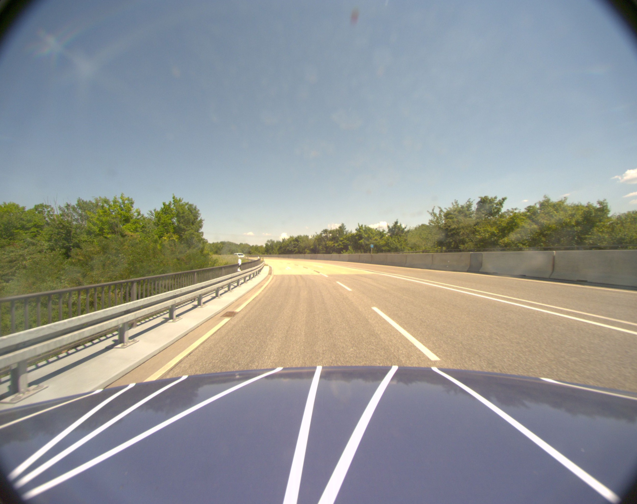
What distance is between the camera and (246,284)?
12.1m

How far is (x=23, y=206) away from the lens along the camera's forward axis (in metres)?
44.6

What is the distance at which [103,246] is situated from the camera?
82.7 ft

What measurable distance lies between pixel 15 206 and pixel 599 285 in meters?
77.3

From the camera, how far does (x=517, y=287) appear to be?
8.82m

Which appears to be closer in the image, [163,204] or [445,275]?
[445,275]

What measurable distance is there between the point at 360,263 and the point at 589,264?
836 inches

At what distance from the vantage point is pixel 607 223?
12976 millimetres

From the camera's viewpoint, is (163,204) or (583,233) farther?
(163,204)

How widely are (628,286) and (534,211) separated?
14.2 metres

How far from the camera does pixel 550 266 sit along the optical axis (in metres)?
9.18

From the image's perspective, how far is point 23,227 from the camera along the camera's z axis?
42.8m

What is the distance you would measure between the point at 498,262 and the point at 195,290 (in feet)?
45.3

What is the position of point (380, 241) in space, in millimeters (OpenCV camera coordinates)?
(11761, -2611, 43662)

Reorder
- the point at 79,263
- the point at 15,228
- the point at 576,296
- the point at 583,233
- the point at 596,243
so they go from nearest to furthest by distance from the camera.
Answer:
the point at 576,296 < the point at 596,243 < the point at 583,233 < the point at 79,263 < the point at 15,228

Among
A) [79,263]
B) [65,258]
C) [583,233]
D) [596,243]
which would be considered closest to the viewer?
[596,243]

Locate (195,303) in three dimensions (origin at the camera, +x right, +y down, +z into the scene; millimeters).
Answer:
(-3490, 1371, 6299)

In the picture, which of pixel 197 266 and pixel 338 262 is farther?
pixel 338 262

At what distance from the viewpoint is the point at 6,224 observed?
3598cm

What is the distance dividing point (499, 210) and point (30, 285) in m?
47.5

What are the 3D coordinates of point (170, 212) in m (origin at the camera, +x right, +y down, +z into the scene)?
(-22.74, -6.45, 33.98)

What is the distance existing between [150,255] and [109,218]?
1467 centimetres

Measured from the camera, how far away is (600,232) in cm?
1347
